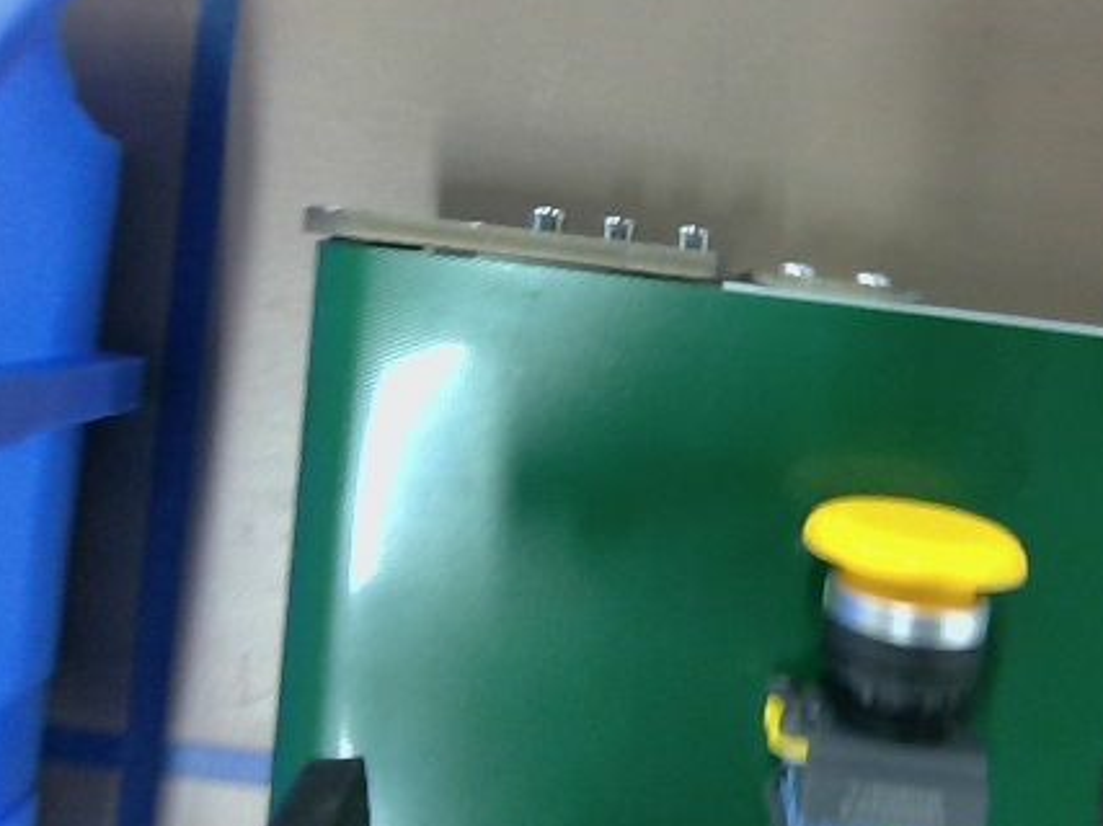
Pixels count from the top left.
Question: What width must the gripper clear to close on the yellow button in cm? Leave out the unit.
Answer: 2.1

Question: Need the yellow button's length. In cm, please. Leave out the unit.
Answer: 4.5

